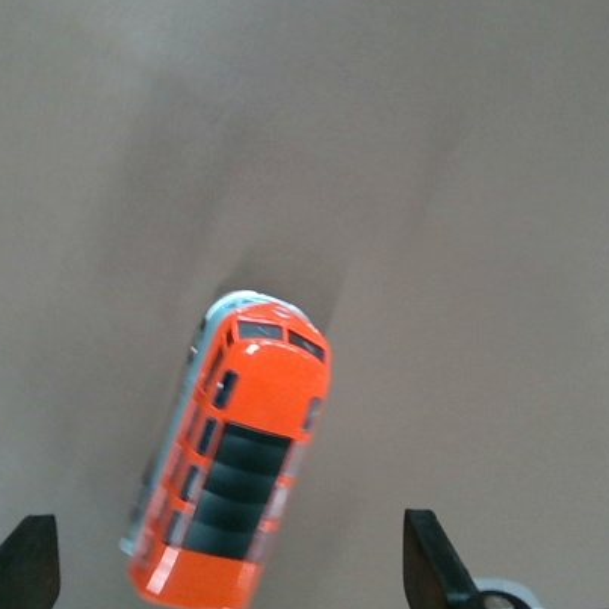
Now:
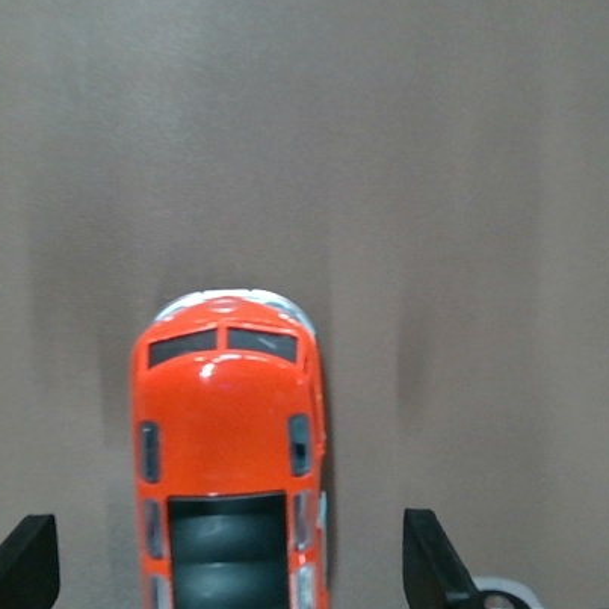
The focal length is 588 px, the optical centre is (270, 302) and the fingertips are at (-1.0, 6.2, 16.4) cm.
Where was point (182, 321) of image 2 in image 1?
[258, 312]
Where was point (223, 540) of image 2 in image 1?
[247, 455]
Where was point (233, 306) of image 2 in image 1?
[289, 314]
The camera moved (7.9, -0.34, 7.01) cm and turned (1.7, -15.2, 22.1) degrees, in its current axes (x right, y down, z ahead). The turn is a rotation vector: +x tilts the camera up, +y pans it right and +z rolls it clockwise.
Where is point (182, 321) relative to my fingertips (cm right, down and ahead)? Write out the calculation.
Same point in image 1: (258, 312)
Lens distortion: small
With the camera's turn undone = (258, 312) rotated by (-1.7, 15.2, -22.1) degrees = (421, 303)
Disparity in x = 421 - 182 = 239 px
Pixels from centre = 421 - 270 = 151 px
Depth = (focal length · move right - pixels from centre · move ahead) / disparity = (588 · 7.9 - 151 · 7.01) / 239 = (4645.2 - 1058.51) / 239 = 3586.69 / 239 = 15.0 cm
Right of the camera = (x - centre x) · depth / focal length = (182 - 270) · 15.0 / 588 = -2.2 cm
Down from the camera = (y - centre y) · depth / focal length = (321 - 302) · 15.0 / 588 = 0.5 cm
From the fingertips = (right, down, depth) - fingertips = (-2.2, 0.5, 15.0) - (-1.0, 6.2, 16.4) = (-1.2, -5.7, -1.4) cm
Would the fingertips close on that exact spot? no
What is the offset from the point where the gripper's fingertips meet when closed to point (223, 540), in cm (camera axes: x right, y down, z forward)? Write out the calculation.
Same point in image 1: (247, 455)
Lens distortion: small
With the camera's turn undone = (247, 455) rotated by (-1.7, 15.2, -22.1) degrees = (468, 446)
Disparity in x = 468 - 223 = 245 px
Pixels from centre = 468 - 270 = 198 px
Depth = (focal length · move right - pixels from centre · move ahead) / disparity = (588 · 7.9 - 198 · 7.01) / 245 = (4645.2 - 1387.98) / 245 = 3257.22 / 245 = 13.3 cm
Right of the camera = (x - centre x) · depth / focal length = (223 - 270) · 13.3 / 588 = -1.1 cm
Down from the camera = (y - centre y) · depth / focal length = (540 - 302) · 13.3 / 588 = 5.4 cm
From the fingertips = (right, down, depth) - fingertips = (-1.1, 5.4, 13.3) - (-1.0, 6.2, 16.4) = (-0.1, -0.8, -3.1) cm
Would the fingertips close on that exact spot? maybe
